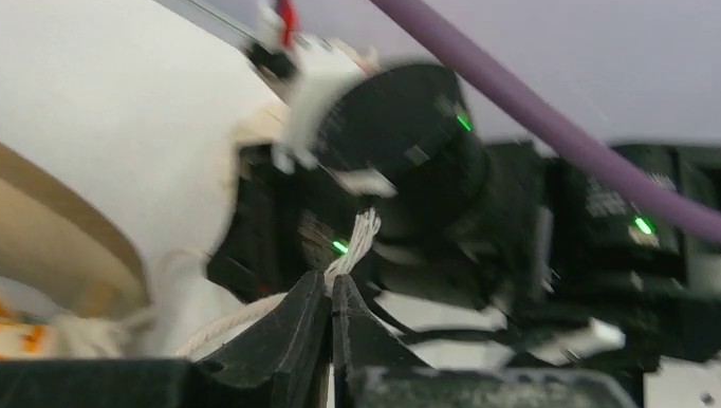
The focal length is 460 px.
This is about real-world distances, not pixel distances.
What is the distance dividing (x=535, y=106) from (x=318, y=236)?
0.406ft

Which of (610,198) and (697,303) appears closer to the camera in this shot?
(697,303)

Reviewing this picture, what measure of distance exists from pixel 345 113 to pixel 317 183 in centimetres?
8.6

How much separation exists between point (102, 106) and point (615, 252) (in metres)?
0.443

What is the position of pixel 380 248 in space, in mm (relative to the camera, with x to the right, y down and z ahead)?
(8, 19, 189)

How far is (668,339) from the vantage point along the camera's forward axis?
15.5 centimetres

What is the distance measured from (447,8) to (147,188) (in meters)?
0.348

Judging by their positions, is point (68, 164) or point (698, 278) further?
point (68, 164)

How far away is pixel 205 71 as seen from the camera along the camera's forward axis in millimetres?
487

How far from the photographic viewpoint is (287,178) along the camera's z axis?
9.39 inches

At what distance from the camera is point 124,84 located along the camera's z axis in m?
0.447

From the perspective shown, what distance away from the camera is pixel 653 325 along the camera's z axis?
0.153 meters

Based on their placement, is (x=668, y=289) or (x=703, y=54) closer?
(x=668, y=289)

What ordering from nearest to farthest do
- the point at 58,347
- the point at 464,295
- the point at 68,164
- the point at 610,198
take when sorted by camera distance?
1. the point at 610,198
2. the point at 464,295
3. the point at 58,347
4. the point at 68,164

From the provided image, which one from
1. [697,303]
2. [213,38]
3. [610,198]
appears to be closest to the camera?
[697,303]

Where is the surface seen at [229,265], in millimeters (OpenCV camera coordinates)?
(-85, 40, 292)

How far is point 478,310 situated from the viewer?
0.646 ft

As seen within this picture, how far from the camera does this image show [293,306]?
0.107m

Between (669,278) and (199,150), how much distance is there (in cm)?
39.9

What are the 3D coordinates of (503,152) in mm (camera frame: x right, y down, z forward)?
(53, -19, 173)

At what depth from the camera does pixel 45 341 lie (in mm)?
214

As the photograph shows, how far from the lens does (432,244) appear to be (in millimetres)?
174

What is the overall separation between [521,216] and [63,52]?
0.465 m
